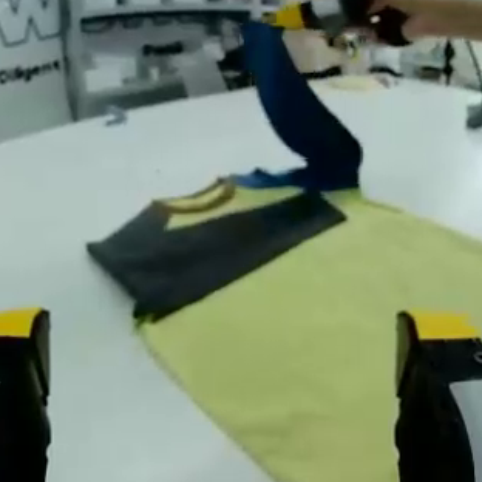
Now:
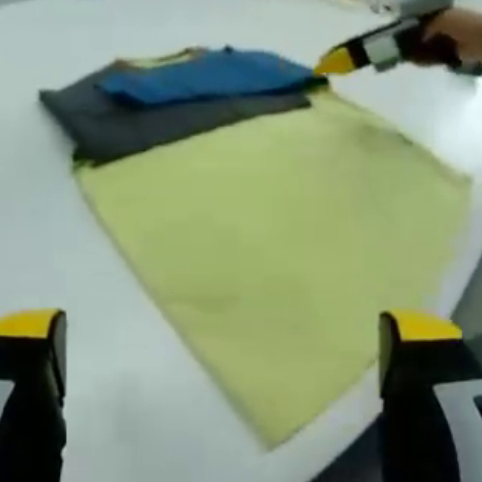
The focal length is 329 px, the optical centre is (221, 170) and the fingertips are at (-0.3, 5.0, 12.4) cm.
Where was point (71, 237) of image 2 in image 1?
[144, 389]
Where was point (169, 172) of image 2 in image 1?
[226, 315]
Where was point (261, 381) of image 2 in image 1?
out of view
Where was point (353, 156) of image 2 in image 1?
[392, 260]
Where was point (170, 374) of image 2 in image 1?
out of view
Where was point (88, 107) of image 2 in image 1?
[138, 258]
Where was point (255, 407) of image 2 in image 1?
out of view
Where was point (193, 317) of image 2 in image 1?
[266, 444]
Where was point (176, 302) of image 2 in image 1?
[250, 434]
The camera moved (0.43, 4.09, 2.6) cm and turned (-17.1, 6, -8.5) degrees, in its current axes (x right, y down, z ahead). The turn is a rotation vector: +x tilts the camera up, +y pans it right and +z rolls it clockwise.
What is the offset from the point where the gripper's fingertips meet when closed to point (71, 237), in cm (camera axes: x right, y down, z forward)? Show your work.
In image 1: (144, 389)
Lens distortion: too large to triangulate
Estimated depth: about 21.0 cm
Right of the camera: about -10.5 cm
Down from the camera: about 4.7 cm
From the fingertips = (right, down, depth) - fingertips = (-10.5, 4.7, 21.0) - (-0.3, 5.0, 12.4) = (-10.2, -0.3, 8.6) cm
Between the fingers? no
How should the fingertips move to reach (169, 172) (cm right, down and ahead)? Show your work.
In image 1: (226, 315)
Lens distortion: too large to triangulate
Estimated depth: about 27.2 cm
Right of the camera = (x - centre x) * depth / focal length = (169 - 221) * 27.2 / 329 = -4.3 cm
Down from the camera = (y - centre y) * depth / focal length = (172 - 170) * 27.2 / 329 = 0.2 cm
From the fingertips = (right, down, depth) - fingertips = (-4.3, 0.2, 27.2) - (-0.3, 5.0, 12.4) = (-4.0, -4.8, 14.8) cm
Between the fingers? no
